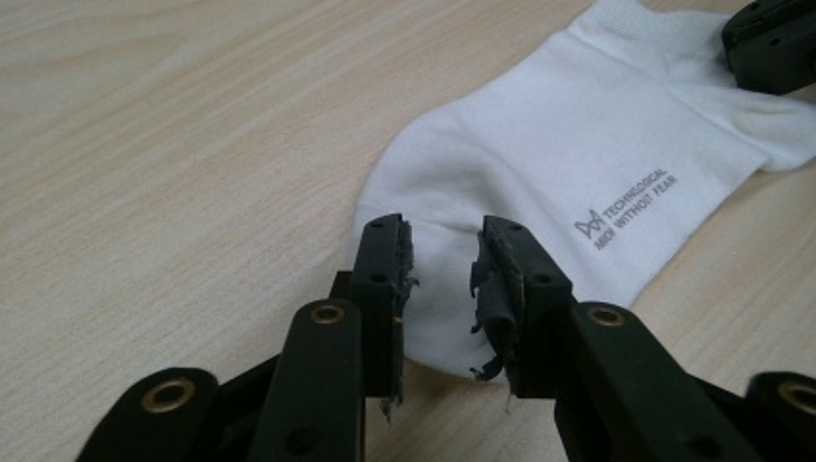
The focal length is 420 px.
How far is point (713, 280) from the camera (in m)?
0.13
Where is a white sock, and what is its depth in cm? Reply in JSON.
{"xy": [599, 149], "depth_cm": 14.4}
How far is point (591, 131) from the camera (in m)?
0.15
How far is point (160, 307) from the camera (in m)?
0.11
